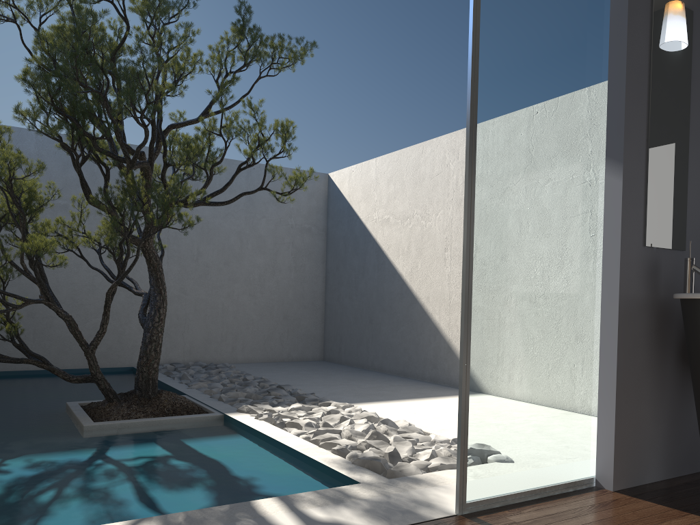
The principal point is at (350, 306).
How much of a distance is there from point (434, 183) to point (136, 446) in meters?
4.41

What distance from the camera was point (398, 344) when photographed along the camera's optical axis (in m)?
7.34

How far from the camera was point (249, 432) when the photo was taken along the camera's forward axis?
13.9ft

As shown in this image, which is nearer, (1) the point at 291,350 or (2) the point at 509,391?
(2) the point at 509,391

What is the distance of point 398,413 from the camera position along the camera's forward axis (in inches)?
191

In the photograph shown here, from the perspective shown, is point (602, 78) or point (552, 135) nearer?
point (552, 135)

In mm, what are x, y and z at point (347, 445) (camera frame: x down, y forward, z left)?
(843, 3668, 15)

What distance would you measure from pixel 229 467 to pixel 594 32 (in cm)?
296

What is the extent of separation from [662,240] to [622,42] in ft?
3.30

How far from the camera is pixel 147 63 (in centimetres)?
350

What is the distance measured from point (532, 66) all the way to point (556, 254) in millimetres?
870

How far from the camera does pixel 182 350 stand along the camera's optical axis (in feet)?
25.8

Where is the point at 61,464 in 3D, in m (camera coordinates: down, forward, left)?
(0.88, 3.35, 1.60)

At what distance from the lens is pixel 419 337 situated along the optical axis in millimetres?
6992

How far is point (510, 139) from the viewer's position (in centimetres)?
270

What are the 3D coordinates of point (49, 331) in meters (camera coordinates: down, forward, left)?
(0.30, 7.03, 3.49)

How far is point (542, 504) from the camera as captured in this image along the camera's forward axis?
8.99 ft

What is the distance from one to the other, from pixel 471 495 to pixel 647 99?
6.98ft

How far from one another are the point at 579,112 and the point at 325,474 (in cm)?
227

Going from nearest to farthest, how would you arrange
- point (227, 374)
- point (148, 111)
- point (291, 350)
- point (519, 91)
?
point (519, 91), point (148, 111), point (227, 374), point (291, 350)

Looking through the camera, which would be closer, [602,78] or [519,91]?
[519,91]

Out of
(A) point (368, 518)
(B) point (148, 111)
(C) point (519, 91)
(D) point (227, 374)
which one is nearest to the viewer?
(A) point (368, 518)

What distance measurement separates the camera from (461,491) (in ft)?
8.46
